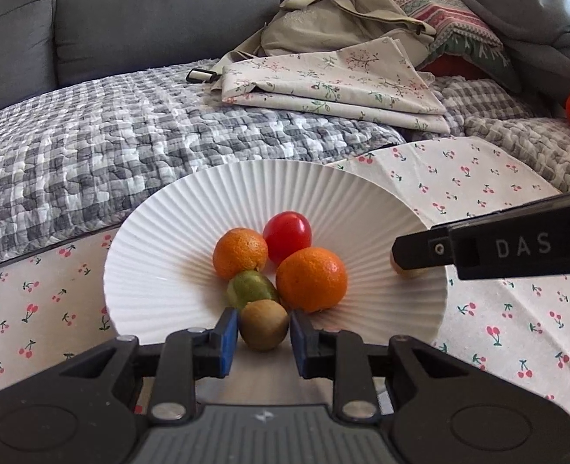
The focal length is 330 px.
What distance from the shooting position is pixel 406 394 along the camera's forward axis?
70mm

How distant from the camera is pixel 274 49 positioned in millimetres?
583

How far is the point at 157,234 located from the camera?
21.5cm

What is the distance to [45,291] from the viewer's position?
8.22 inches

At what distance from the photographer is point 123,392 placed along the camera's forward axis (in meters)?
0.069

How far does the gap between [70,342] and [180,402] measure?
0.174 meters

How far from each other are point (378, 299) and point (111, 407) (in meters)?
0.169

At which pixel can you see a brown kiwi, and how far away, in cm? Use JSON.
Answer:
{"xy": [264, 324], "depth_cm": 14.2}

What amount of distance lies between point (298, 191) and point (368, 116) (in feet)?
0.574

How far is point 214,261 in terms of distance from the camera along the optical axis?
0.204 m

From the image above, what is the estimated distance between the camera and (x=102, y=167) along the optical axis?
10.54 inches

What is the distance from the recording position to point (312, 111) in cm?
36.1

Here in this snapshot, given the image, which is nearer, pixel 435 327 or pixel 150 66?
pixel 435 327

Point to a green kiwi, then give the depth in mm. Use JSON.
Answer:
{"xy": [251, 288], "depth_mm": 185}

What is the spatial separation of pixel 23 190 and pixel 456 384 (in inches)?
13.87

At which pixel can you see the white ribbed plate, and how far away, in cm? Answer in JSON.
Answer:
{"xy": [163, 251], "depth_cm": 20.9}

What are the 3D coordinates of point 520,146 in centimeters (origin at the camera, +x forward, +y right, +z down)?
(35.2, 32.9, -11.9)

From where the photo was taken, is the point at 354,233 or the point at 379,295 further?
the point at 354,233

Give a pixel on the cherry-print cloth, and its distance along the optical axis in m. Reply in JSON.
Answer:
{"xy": [486, 190], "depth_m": 0.317}

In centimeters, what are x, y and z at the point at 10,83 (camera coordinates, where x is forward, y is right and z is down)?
(49.0, -63.1, -35.5)

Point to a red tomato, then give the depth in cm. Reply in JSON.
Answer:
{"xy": [288, 236], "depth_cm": 21.5}

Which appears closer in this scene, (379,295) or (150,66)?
(379,295)
